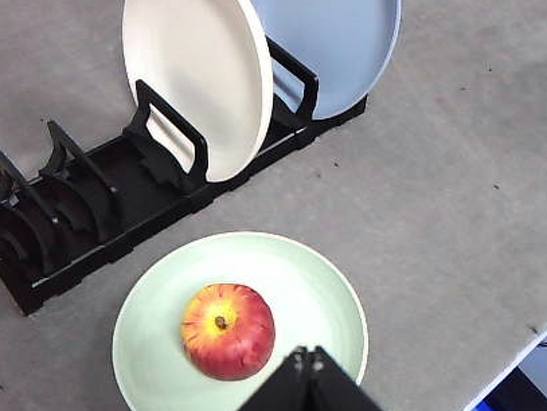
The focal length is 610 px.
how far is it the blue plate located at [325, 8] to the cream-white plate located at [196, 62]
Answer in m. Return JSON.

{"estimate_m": 0.15}

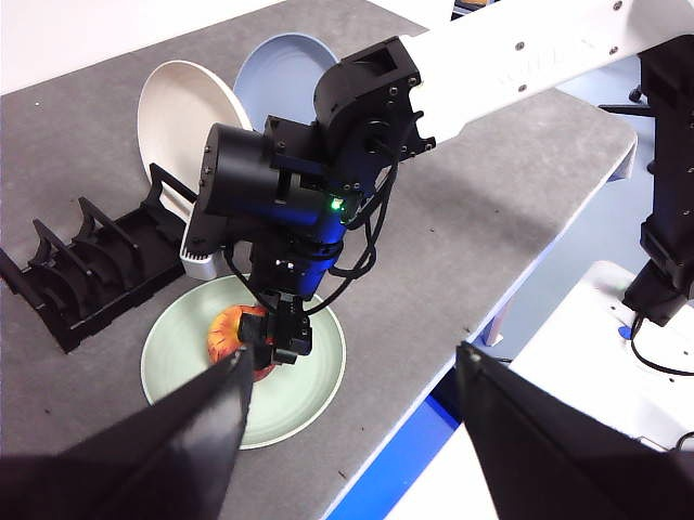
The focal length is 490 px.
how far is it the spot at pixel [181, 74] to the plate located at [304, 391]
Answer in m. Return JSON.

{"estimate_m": 0.37}

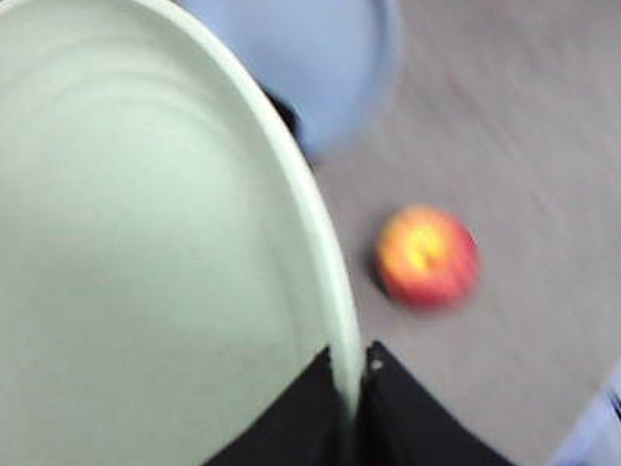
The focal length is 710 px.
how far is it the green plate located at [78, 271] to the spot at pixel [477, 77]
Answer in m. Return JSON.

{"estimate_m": 0.52}

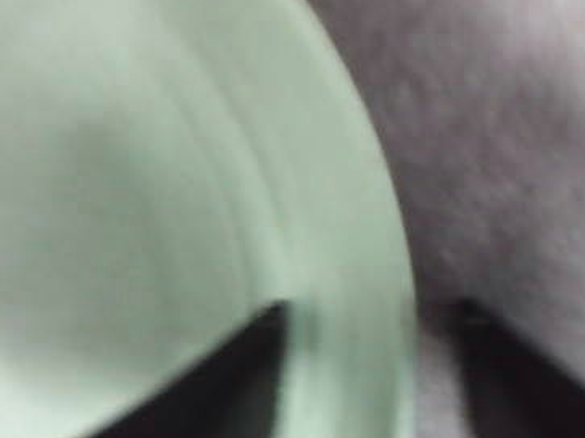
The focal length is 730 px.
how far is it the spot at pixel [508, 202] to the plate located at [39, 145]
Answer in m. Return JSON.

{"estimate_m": 0.09}

